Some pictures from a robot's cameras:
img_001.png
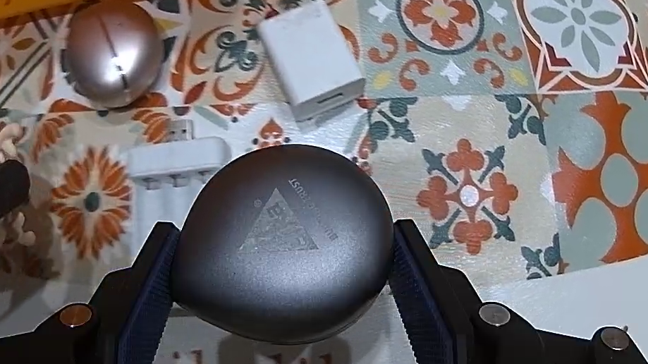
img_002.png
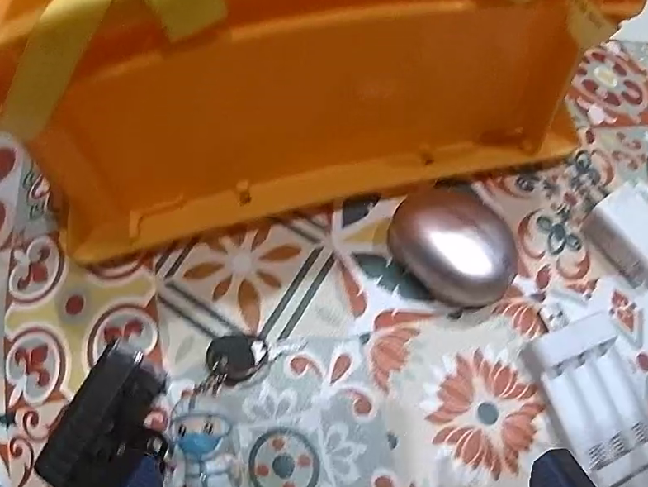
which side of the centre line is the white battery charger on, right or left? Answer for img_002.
Right.
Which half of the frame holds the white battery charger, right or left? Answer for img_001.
Left.
